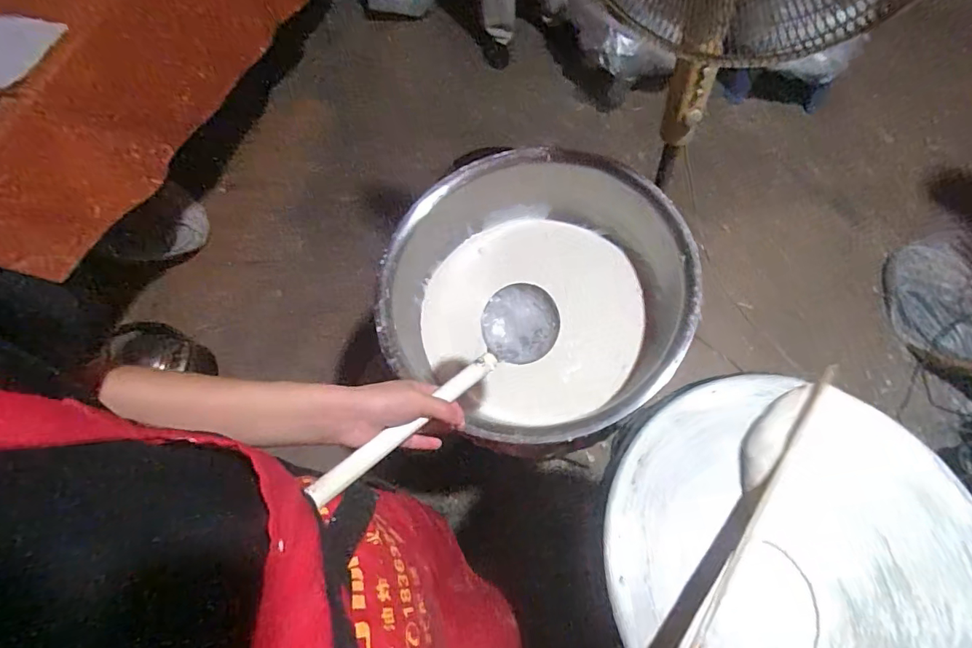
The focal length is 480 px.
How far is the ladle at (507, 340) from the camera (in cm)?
49.2
